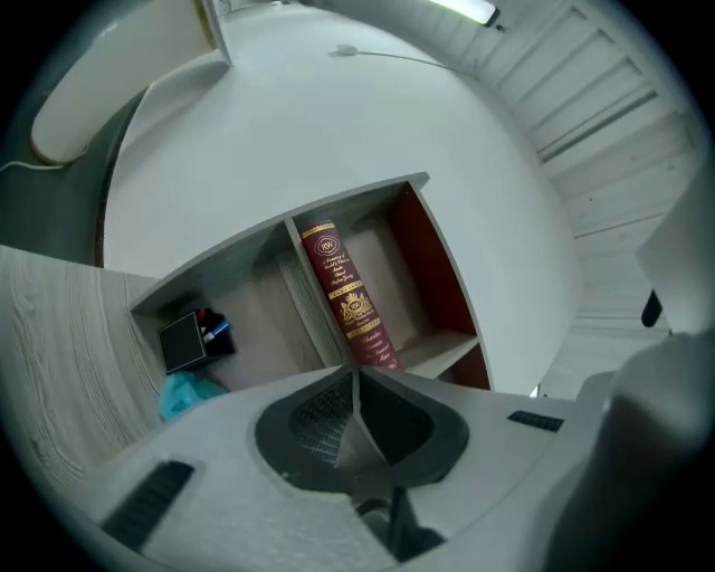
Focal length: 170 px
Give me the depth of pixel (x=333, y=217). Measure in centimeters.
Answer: 27.9 cm
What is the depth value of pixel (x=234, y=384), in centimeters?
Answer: 29.0 cm
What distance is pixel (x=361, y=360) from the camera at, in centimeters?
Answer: 17.6 cm
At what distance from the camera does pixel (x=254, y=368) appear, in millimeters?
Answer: 304 mm
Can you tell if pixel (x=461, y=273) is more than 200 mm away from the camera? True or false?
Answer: true
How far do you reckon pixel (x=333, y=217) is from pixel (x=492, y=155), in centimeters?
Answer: 80.5 cm
